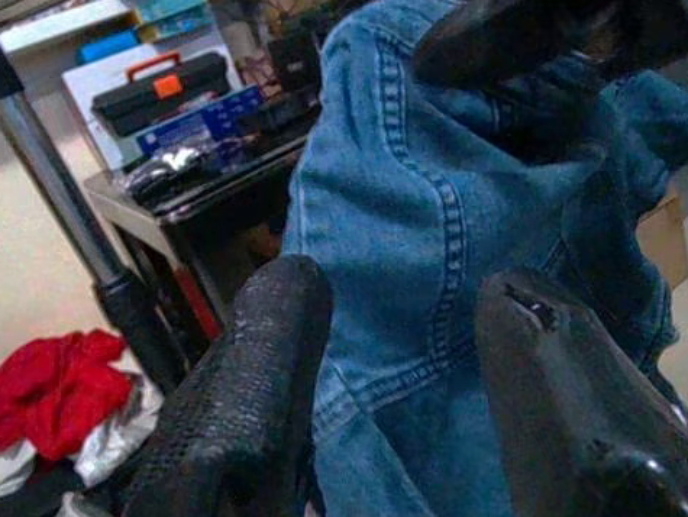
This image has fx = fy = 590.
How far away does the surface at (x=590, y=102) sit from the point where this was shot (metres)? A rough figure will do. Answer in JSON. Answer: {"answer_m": 0.26}
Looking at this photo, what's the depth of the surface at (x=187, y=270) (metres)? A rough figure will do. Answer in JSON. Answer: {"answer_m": 0.81}
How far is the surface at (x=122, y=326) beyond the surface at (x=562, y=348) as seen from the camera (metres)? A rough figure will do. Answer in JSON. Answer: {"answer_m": 0.35}
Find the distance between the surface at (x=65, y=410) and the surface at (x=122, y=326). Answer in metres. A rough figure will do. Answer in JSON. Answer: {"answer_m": 0.88}
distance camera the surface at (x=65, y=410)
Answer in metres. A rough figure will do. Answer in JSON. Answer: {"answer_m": 1.17}
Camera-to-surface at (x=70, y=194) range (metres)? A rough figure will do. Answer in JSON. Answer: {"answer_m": 0.38}
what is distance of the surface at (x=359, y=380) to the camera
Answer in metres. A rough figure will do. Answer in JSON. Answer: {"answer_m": 0.25}
